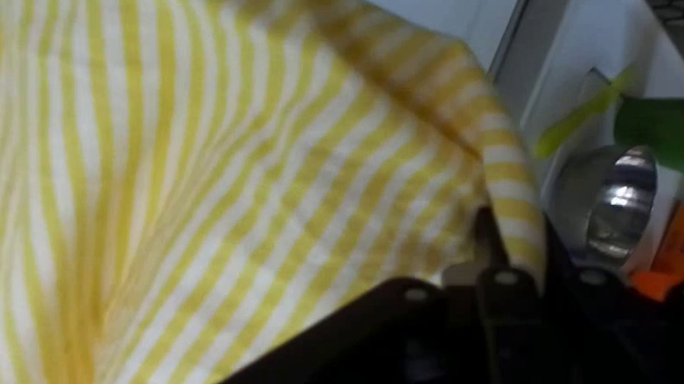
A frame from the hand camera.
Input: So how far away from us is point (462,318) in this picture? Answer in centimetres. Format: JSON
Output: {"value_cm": 12.2}
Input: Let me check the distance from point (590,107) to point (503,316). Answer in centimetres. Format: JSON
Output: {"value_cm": 50.4}
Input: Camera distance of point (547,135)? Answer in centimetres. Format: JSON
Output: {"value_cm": 53.0}
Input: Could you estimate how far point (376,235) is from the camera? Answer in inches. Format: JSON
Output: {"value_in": 6.5}
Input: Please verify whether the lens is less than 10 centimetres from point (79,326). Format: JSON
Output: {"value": false}
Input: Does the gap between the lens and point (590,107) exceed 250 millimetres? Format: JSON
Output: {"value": true}
